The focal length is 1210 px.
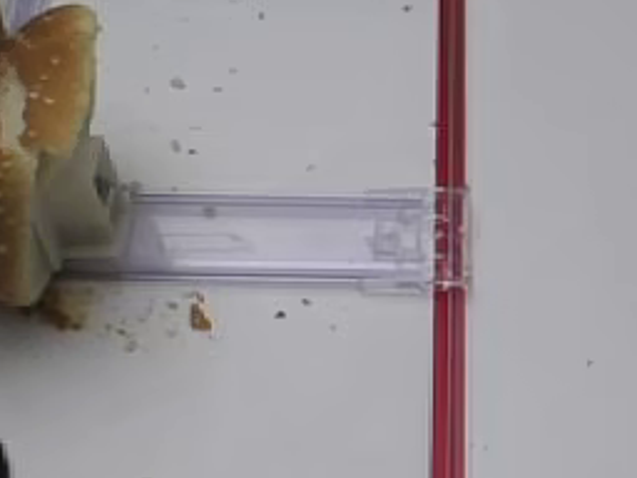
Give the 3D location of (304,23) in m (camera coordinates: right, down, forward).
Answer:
(-0.005, -0.083, 0.470)

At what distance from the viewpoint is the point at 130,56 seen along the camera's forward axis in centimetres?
46.6

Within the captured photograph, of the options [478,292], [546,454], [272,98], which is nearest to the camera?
[546,454]

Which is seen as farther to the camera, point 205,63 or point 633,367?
point 205,63

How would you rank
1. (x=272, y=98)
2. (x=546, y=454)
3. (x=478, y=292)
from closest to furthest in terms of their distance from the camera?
1. (x=546, y=454)
2. (x=478, y=292)
3. (x=272, y=98)

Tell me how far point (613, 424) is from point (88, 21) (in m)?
0.20

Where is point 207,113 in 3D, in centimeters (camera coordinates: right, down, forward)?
(-4.0, -4.6, 44.8)

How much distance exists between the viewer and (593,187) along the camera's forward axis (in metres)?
0.42

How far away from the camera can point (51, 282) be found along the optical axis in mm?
407

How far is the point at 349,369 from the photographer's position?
1.254 feet

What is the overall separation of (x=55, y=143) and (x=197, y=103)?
0.391ft

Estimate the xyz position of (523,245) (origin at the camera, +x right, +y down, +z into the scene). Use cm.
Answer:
(6.9, 0.2, 40.5)

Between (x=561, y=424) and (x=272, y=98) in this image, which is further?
(x=272, y=98)

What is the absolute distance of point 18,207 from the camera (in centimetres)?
34.2

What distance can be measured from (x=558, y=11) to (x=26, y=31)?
8.17 inches

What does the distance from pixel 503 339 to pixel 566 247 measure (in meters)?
0.04

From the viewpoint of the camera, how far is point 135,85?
0.46m

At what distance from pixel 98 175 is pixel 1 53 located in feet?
0.16

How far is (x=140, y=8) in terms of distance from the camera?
1.573 ft

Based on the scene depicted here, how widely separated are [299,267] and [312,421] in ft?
0.18

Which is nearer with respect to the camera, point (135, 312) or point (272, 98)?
point (135, 312)

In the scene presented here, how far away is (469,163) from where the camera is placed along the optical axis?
42.6cm

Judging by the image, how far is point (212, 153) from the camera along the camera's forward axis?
17.20 inches
